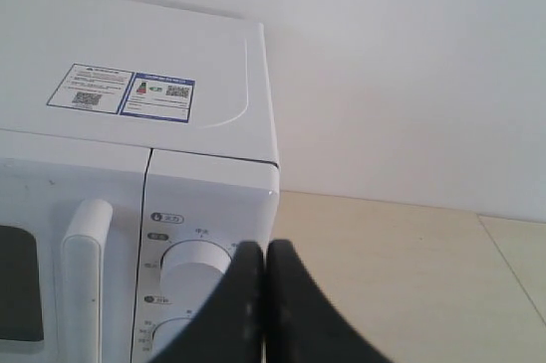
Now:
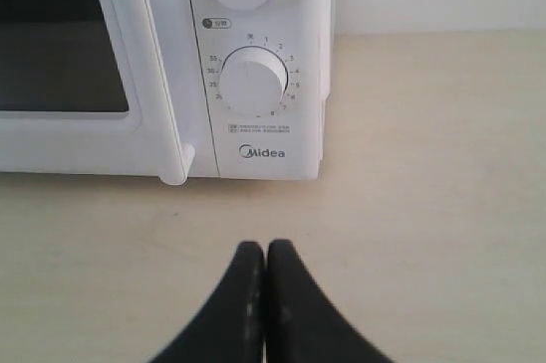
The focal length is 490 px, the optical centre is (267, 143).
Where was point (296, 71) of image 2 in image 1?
hidden
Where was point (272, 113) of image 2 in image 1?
out of view
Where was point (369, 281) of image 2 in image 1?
out of view
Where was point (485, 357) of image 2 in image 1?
out of view
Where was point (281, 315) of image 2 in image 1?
on the gripper
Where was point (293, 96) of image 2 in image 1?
hidden
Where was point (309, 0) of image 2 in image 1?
hidden
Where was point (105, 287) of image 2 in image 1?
out of view
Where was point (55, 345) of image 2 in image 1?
out of view
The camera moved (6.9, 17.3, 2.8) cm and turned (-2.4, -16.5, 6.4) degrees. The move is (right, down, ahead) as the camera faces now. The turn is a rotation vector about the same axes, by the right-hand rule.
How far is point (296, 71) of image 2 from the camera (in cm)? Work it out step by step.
Same point in image 1: hidden, so can't triangulate
Depth ≈ 33.1 cm
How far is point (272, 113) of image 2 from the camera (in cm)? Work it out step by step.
Same point in image 1: out of view, so can't triangulate
Depth ≈ 35.2 cm
